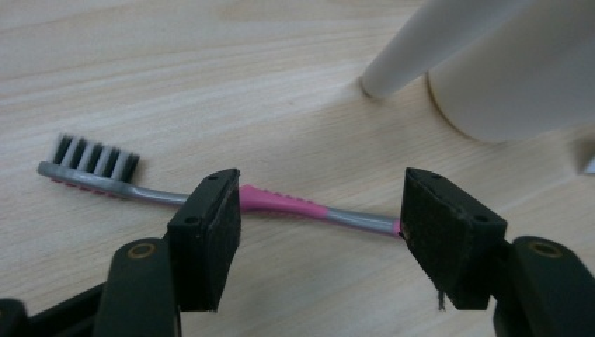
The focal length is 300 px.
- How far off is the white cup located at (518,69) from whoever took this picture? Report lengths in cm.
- 12 cm.
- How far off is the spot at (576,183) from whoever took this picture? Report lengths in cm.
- 18 cm.
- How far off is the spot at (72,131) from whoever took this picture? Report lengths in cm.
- 12 cm.
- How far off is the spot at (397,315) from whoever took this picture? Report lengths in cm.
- 14 cm.
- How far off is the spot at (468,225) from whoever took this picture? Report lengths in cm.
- 7 cm.
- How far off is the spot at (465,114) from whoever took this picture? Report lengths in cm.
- 15 cm.
